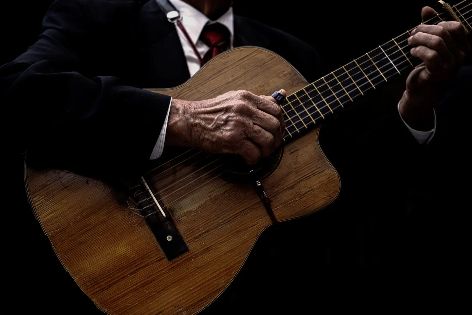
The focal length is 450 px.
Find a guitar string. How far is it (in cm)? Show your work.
Pixel: (308, 94)
Edges: (152, 177), (468, 5)
Apparent size = √((468 - 152)² + (177 - 5)²) = 360 px
True size ≈ 53.3 cm
Depth = focal length · true size / apparent size = 450 · 53.3 / 360 = 66.6 cm
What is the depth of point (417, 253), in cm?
88.3
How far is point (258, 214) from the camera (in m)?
0.66
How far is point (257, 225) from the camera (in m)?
0.65
